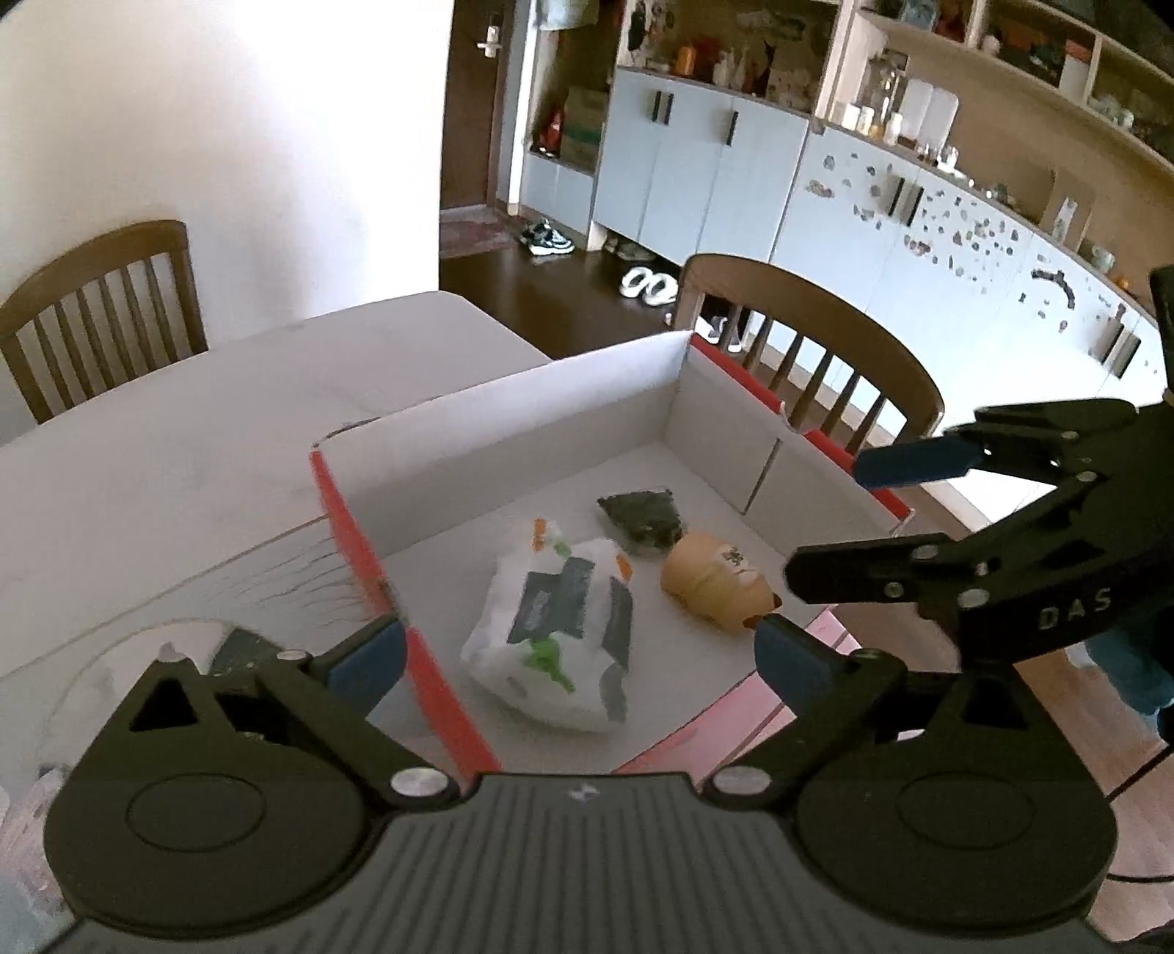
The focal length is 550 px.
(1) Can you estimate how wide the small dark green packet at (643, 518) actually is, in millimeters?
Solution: 46 millimeters
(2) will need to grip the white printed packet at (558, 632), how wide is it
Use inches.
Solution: 3 inches
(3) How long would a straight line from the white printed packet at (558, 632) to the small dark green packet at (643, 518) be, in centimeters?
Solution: 13 centimeters
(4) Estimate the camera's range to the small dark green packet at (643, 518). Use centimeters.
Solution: 37 centimeters
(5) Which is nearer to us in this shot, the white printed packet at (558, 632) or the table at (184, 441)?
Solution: the white printed packet
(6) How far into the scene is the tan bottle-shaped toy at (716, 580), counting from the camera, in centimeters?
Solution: 32 centimeters
